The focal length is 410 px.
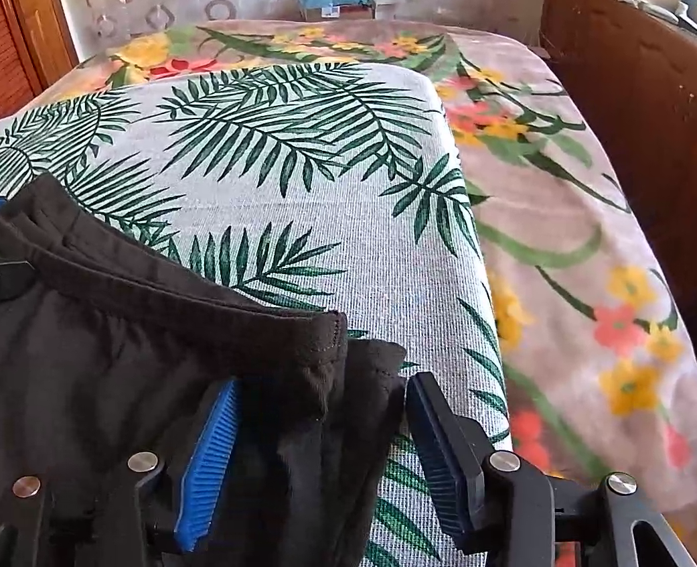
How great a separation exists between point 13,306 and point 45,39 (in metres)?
2.270

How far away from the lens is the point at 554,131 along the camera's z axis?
723mm

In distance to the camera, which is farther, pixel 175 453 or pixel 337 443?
pixel 337 443

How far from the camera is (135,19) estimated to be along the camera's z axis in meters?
1.611

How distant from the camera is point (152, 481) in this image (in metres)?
0.068

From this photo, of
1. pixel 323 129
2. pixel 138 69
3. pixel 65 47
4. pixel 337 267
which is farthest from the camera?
pixel 65 47

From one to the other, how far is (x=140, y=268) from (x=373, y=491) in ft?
0.402

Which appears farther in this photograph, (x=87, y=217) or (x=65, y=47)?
(x=65, y=47)

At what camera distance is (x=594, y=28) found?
1.162 metres

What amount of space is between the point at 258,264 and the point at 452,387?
9.1cm

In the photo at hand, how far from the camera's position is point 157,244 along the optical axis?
0.581 ft

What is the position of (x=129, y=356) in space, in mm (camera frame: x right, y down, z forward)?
(-75, 25, 127)

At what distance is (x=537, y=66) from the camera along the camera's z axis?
0.941 m

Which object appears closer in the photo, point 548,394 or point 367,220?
point 367,220

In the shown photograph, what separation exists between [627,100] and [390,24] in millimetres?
840

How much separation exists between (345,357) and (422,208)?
91mm

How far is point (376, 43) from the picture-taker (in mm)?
1026

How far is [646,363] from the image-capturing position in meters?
0.412

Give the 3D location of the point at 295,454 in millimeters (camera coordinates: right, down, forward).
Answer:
(-14, 48, 109)

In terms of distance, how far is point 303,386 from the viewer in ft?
0.371

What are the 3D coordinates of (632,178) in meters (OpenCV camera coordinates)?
(0.933, -0.337, 1.094)

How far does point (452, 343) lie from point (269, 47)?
1150 mm

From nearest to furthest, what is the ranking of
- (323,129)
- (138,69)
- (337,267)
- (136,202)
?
(337,267), (136,202), (323,129), (138,69)
